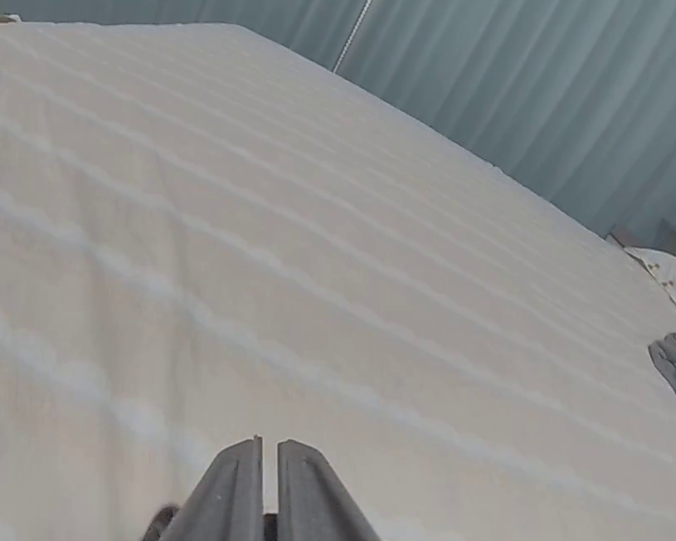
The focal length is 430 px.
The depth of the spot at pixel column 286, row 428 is 0.209m.
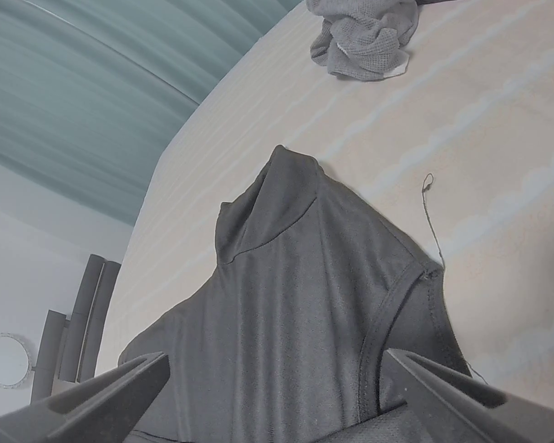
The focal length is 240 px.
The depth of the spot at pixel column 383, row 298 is 0.141m.
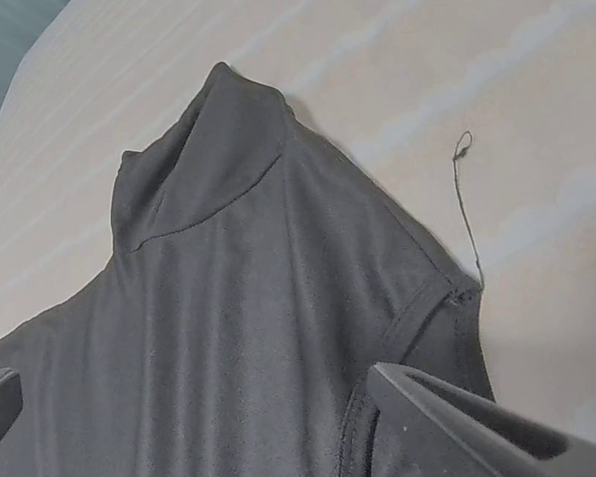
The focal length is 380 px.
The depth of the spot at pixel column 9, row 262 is 0.417m.
